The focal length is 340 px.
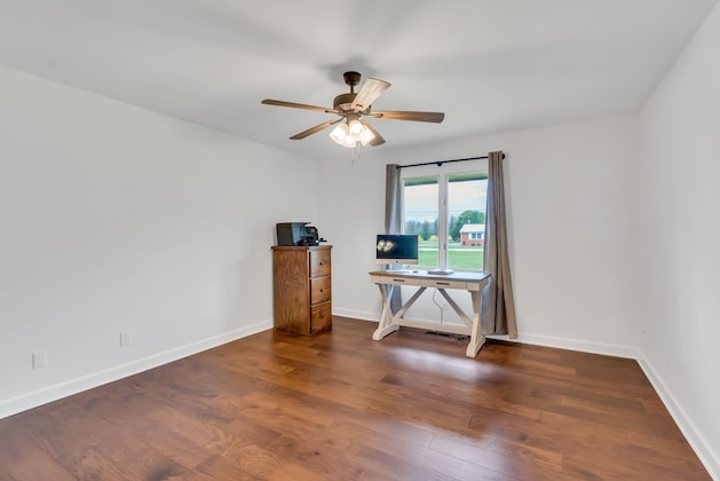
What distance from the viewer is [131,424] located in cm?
216

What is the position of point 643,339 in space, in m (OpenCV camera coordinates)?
(2.56, 0.89, 3.07)

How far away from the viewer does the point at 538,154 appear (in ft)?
11.9

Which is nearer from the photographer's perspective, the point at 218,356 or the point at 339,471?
the point at 339,471

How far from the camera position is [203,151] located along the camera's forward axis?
3.54 metres

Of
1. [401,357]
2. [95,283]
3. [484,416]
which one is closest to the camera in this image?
[484,416]

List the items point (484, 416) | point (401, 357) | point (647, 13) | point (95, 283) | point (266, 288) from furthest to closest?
point (266, 288) → point (401, 357) → point (95, 283) → point (484, 416) → point (647, 13)

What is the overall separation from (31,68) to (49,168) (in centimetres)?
67

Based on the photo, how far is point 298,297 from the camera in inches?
163

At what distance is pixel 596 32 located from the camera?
189 centimetres

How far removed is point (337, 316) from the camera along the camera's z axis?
495cm

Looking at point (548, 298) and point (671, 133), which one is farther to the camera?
point (548, 298)

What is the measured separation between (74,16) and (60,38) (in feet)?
1.00

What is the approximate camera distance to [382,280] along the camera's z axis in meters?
3.91

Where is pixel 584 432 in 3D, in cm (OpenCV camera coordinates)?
(136, 116, 206)

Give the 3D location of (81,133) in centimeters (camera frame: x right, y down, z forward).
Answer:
(-217, -83, 262)

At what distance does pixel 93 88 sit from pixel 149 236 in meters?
1.23

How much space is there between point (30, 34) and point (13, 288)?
1.62 m

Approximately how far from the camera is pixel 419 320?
4.37m

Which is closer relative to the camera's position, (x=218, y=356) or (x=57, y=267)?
(x=57, y=267)

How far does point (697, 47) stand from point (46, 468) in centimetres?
418

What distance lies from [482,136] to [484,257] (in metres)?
1.38

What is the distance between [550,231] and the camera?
3.60 meters
